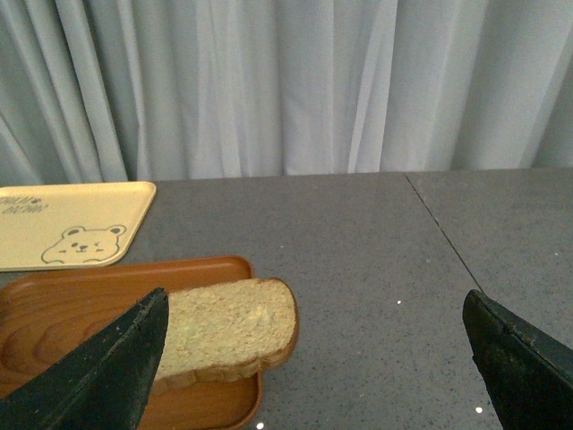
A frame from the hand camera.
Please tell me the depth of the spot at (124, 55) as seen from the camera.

56.4 centimetres

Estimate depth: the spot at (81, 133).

62.0 centimetres

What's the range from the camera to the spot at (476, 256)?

48.6 centimetres

